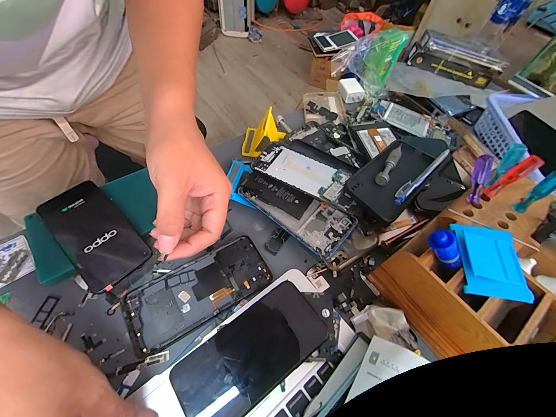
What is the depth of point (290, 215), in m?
0.345
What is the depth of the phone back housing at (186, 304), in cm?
30.4
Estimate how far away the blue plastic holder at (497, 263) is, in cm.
23.8
